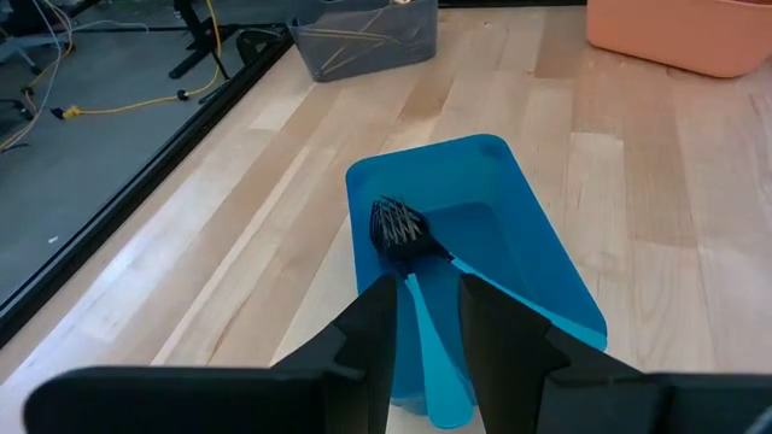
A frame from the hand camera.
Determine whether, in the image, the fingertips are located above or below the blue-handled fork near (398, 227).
Below

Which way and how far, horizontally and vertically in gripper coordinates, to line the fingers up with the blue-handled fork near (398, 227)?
Left: 0.4 centimetres and down: 5.7 centimetres

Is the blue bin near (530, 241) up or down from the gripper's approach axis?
Down

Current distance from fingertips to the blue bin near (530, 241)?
19.4 centimetres

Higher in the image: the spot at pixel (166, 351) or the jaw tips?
The jaw tips

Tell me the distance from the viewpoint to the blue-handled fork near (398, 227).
31.5 centimetres

